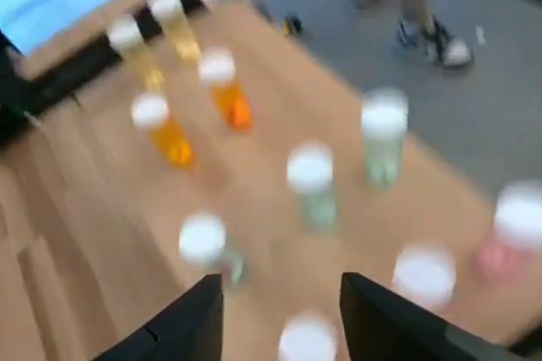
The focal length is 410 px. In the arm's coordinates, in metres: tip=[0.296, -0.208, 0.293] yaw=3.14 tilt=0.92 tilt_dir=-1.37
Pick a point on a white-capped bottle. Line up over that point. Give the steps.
White-capped bottle: at (308, 345)
Going straight down, the gripper lands at: (324, 357)
Gap right in the picture ≈ -0.007 m
Gap up in the picture ≈ 0.006 m
Picture right, in the arm's axes = (cos(yaw), sin(yaw)) = (cos(3.14), sin(3.14)) = (-1.000, 0.002)
Picture up, in the arm's axes = (-sin(yaw), cos(yaw)) = (-0.002, -1.000)
Move = gap right × picture right + gap up × picture up = -0.007 × (-1.000, 0.002) + 0.006 × (-0.002, -1.000) = (0.007, -0.006) m
Target = tip + move = (0.296, -0.208) + (0.007, -0.006) = (0.303, -0.214) m
Distance to move = √(0.007² + (-0.006)²) = 0.009 m
Lined up before the move (within 0.02 m)? 0.009 < 0.02, so yes
